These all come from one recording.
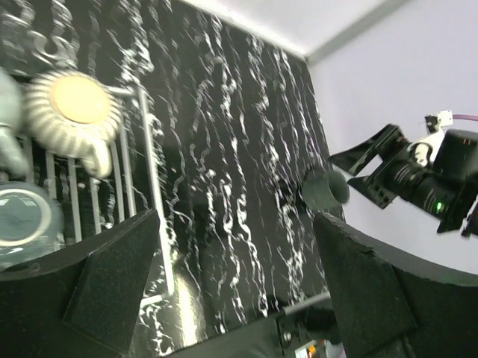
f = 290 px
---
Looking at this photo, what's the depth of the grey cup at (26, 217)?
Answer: The grey cup at (26, 217) sits 239 mm from the camera.
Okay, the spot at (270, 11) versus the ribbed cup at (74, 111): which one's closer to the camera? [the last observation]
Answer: Of the spot at (270, 11) and the ribbed cup at (74, 111), nearest the camera position is the ribbed cup at (74, 111).
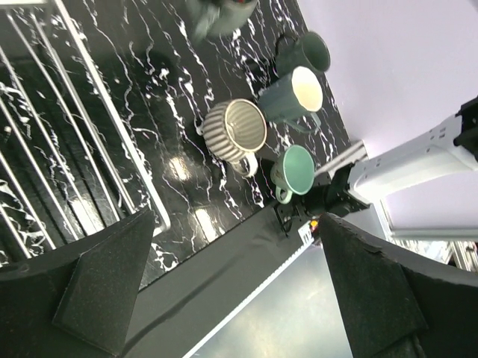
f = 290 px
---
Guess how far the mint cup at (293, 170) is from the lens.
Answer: The scene depth at the mint cup at (293, 170) is 581 mm.
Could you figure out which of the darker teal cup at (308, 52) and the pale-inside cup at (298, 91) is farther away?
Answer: Looking at the darker teal cup at (308, 52) and the pale-inside cup at (298, 91), the one further back is the darker teal cup.
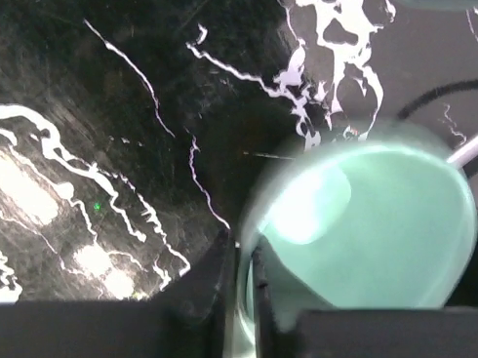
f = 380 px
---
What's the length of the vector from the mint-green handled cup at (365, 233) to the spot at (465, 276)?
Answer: Going straight from the mint-green handled cup at (365, 233) to the spot at (465, 276) covers 47 mm.
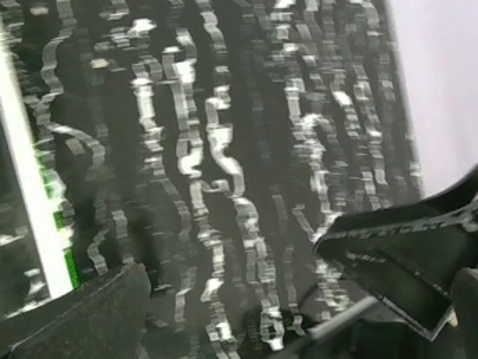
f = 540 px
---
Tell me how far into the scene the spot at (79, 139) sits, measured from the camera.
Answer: The photo places the spot at (79, 139) at a depth of 378 mm.
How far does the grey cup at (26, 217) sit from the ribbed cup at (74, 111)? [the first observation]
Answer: distance from the ribbed cup at (74, 111) to the grey cup at (26, 217) is roughly 133 mm
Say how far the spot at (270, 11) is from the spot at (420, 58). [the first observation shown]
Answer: The straight-line distance between the spot at (270, 11) and the spot at (420, 58) is 417 mm.
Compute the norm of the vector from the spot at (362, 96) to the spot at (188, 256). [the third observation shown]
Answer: distance from the spot at (362, 96) to the spot at (188, 256) is roughly 115 mm
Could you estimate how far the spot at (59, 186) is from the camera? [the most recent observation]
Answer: The distance from the camera to the spot at (59, 186) is 361 mm.
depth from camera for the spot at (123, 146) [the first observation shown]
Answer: The camera sees the spot at (123, 146) at a depth of 474 mm.
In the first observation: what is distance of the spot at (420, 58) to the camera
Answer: The range from the camera to the spot at (420, 58) is 753 mm.
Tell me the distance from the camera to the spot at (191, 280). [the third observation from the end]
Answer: The spot at (191, 280) appears at a camera distance of 455 mm.
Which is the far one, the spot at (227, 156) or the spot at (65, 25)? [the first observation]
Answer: Of the spot at (227, 156) and the spot at (65, 25), the one farther from the camera is the spot at (227, 156).
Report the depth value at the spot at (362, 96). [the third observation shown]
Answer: The spot at (362, 96) sits 184 mm from the camera.
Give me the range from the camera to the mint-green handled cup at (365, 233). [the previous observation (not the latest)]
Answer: Seen from the camera, the mint-green handled cup at (365, 233) lies at a depth of 177 mm.
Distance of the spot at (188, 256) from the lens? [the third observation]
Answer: From the lens, the spot at (188, 256) is about 186 mm away.
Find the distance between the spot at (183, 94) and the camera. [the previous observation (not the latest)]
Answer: The spot at (183, 94) lies at roughly 163 mm from the camera.
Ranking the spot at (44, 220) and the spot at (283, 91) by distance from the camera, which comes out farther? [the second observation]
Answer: Between the spot at (44, 220) and the spot at (283, 91), the more distant from the lens is the spot at (283, 91).
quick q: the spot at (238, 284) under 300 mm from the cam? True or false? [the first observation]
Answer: False
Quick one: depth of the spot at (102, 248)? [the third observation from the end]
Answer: By my estimate, the spot at (102, 248) is 93 mm from the camera.
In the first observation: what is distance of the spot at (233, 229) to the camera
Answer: The z-distance from the camera to the spot at (233, 229) is 574 mm.
